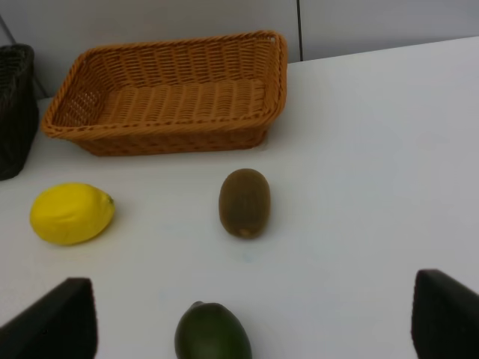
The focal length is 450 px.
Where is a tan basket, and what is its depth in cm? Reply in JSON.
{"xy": [208, 93], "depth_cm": 64.4}
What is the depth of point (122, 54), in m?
0.643
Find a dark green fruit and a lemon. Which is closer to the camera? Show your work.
Dark green fruit: pixel (210, 333), depth ≈ 34.3 cm
Lemon: pixel (69, 213), depth ≈ 45.0 cm
Depths: 34.3 < 45.0
Closer: dark green fruit
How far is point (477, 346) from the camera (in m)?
0.091
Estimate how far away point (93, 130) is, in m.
0.520
